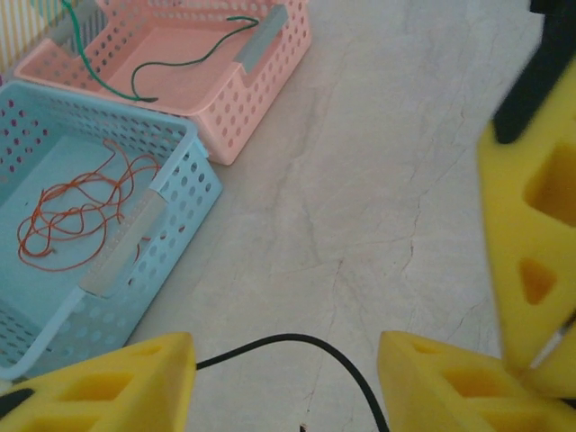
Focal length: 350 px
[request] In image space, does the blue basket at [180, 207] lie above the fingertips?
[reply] yes
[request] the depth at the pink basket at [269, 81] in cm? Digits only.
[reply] 35.8
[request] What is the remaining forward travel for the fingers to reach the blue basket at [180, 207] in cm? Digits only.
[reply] 19.8
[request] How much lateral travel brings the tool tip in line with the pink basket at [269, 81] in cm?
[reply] 1.4 to the left
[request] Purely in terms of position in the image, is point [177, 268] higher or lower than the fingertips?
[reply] higher
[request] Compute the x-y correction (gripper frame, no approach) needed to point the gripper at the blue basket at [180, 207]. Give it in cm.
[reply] 8.5 to the left, 4.8 down
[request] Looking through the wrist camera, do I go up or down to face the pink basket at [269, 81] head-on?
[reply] up
